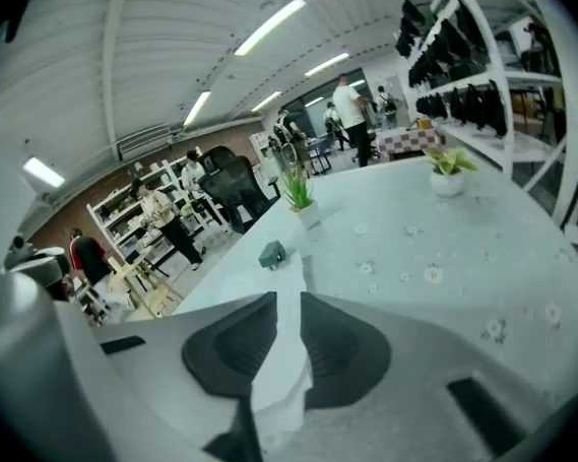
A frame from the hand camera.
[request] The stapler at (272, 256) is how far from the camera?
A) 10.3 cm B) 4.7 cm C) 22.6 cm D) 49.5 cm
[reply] C
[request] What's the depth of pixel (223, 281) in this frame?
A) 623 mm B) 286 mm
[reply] B
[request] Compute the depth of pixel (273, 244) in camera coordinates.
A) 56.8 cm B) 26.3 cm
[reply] B
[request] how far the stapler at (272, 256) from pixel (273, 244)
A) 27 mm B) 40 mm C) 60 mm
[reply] B
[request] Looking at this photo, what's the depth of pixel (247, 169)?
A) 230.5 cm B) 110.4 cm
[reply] B
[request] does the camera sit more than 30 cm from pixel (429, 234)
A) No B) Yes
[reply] A
